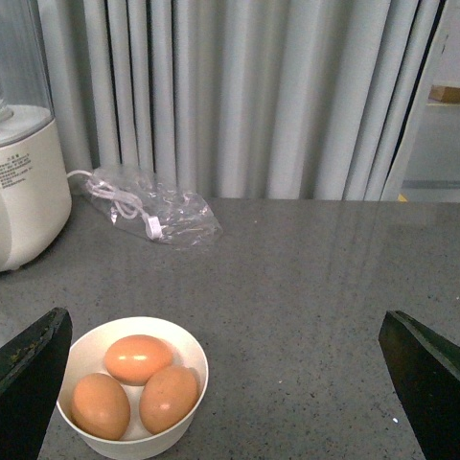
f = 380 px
How far is the round white bowl @ column 137, row 445 beyond where the jaws currently end, along the gripper axis? I need it in mm. Just the number.
74
How far left/right must the TCP travel to sit in line with the round white bowl @ column 137, row 445? I need it in mm.
43 left
Which direction along the image's vertical axis must the gripper shift to point at the round white bowl @ column 137, row 445?
down
